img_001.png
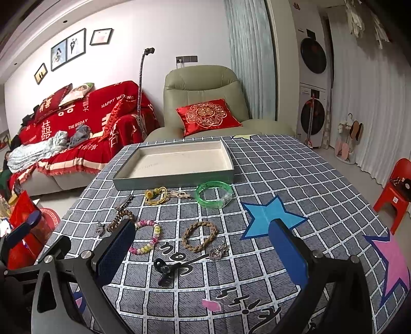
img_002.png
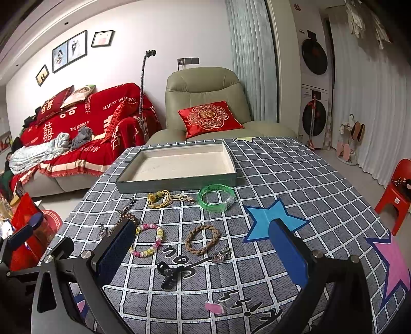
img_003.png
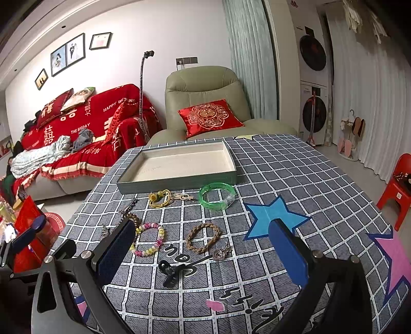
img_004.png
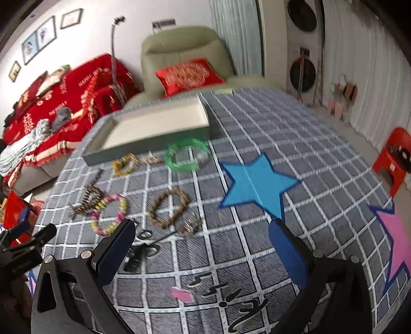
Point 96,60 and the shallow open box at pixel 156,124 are 154.9 cm apart.
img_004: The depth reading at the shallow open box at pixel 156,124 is 38.8 cm.
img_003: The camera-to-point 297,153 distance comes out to 45.9 cm.
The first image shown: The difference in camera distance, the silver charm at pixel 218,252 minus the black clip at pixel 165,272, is 3.5 cm.
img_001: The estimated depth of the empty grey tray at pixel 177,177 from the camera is 34.3 cm.
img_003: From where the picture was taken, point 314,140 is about 171.9 cm away.
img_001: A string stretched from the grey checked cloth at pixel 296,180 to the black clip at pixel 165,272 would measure 34.6 cm.
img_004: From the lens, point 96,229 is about 18.8 cm away.
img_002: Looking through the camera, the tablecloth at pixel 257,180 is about 37.1 cm away.
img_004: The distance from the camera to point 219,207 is 20.0 cm.
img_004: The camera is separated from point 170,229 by 18.6 cm.
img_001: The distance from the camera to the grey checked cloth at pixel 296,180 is 34.0 cm.
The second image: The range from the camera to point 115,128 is 96.0 cm.
